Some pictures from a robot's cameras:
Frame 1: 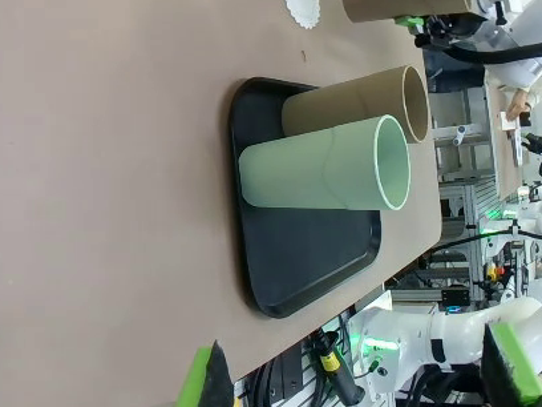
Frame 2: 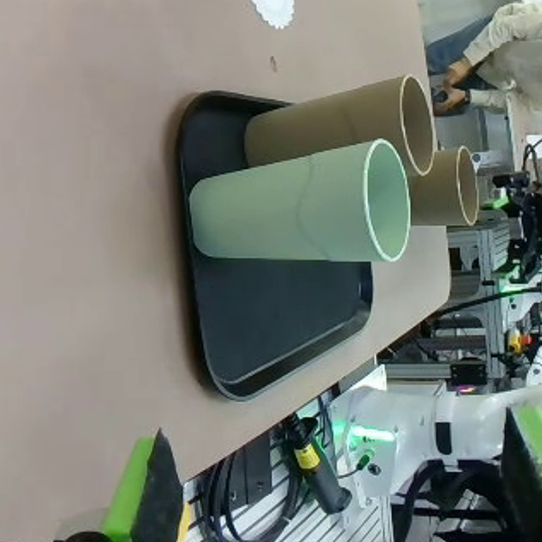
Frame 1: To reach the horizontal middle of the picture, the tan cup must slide left.
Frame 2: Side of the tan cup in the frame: right.
